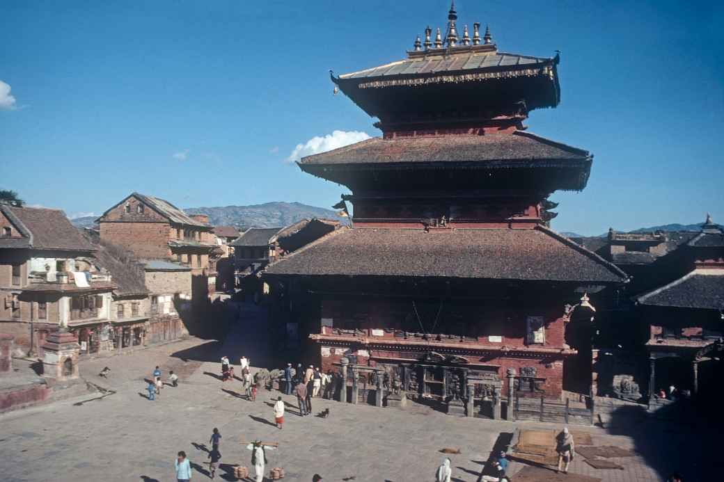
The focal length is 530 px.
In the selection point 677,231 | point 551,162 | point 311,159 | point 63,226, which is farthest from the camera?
point 677,231

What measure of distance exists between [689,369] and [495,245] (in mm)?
14140

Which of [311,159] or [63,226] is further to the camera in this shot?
[63,226]

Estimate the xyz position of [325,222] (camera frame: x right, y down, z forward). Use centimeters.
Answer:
(-334, -172, 4825)

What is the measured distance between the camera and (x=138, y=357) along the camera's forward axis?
3969 cm

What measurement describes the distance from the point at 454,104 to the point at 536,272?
37.0 feet

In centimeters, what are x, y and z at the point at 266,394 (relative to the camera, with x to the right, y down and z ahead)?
(-513, 830, 2848)

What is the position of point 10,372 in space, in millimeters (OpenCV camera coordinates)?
(-19410, 7272, 29172)

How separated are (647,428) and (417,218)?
574 inches

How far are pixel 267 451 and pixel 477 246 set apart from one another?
13474 mm

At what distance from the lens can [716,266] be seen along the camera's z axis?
31531 mm

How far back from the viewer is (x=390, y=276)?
25000 millimetres

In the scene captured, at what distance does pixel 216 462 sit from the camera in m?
19.0

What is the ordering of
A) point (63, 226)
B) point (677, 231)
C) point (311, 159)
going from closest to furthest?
1. point (311, 159)
2. point (63, 226)
3. point (677, 231)

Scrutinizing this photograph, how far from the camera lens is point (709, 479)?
58.3 ft

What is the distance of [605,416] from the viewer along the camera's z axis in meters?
25.2

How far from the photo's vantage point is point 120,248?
49.6 metres

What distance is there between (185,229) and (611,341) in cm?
4285

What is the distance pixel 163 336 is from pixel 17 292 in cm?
1238

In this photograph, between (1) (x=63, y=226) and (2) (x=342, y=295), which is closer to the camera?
(2) (x=342, y=295)

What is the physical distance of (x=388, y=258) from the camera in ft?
86.1

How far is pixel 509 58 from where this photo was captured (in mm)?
29047

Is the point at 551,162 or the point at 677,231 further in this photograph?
the point at 677,231
